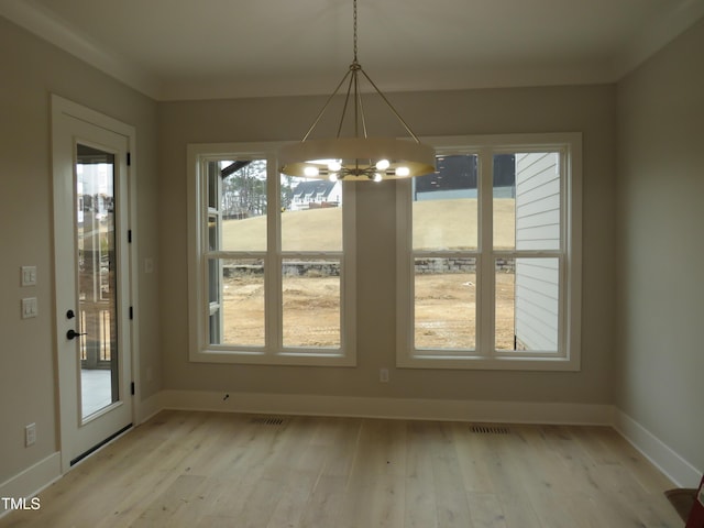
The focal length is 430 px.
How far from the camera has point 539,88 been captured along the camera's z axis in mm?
3486

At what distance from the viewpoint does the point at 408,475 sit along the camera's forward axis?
9.02 feet

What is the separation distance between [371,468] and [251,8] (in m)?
3.01

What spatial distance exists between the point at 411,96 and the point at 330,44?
0.86m

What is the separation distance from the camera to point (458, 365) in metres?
3.61

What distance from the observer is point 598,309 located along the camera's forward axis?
11.4ft

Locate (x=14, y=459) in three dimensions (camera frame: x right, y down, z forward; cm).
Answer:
(-192, 111, 243)

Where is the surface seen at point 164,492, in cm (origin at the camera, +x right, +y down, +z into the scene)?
(-113, 138, 258)

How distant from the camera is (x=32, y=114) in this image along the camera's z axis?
100 inches

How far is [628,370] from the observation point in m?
3.27

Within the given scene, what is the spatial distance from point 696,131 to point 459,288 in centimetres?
189

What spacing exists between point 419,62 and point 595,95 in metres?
1.46

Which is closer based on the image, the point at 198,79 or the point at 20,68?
the point at 20,68

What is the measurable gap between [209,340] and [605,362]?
341 centimetres

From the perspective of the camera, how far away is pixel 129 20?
272cm

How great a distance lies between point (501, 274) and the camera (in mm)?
3646

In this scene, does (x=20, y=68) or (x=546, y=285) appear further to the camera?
(x=546, y=285)

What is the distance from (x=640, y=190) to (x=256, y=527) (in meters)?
3.32

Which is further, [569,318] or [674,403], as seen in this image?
[569,318]

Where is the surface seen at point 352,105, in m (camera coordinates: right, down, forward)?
(0.00, -1.36, 3.65)

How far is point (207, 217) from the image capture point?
3908mm
